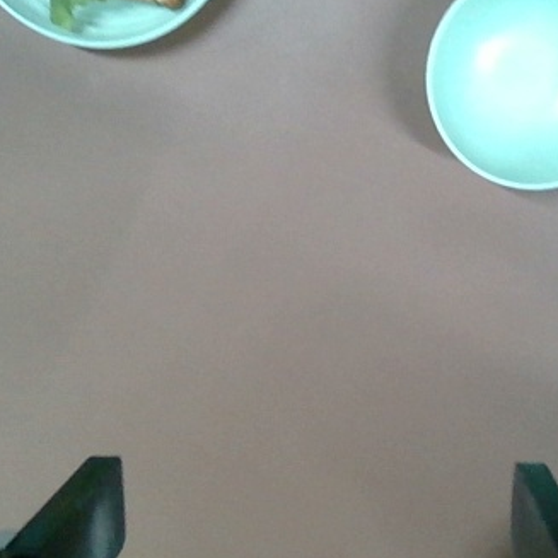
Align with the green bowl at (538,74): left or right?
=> right
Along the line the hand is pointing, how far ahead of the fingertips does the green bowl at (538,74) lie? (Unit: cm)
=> 29.0
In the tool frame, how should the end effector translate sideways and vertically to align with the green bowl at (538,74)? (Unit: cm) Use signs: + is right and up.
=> [12.8, 15.3]
